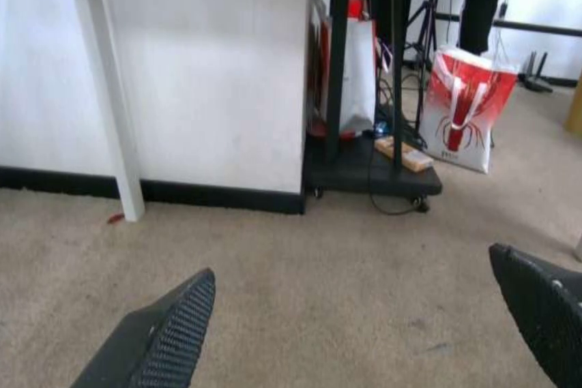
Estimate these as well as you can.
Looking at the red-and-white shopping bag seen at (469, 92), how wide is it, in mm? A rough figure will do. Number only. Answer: 252
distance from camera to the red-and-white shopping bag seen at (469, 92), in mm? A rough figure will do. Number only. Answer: 1163
